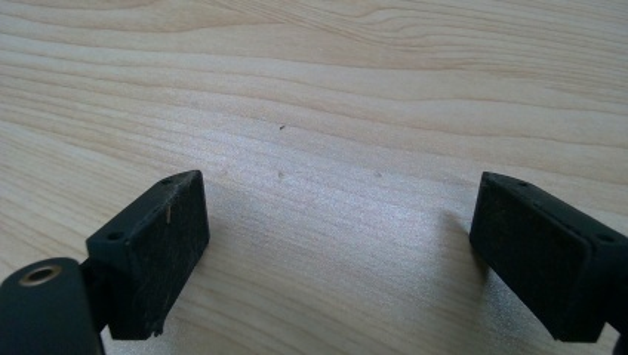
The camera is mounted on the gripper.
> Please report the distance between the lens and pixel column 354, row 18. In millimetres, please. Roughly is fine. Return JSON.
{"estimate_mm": 147}
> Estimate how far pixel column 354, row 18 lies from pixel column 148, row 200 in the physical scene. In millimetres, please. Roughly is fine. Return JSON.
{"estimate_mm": 123}
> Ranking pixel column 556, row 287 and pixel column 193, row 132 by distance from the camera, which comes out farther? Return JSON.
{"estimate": "pixel column 193, row 132"}
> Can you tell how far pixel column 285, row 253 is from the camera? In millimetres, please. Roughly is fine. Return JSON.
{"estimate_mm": 99}
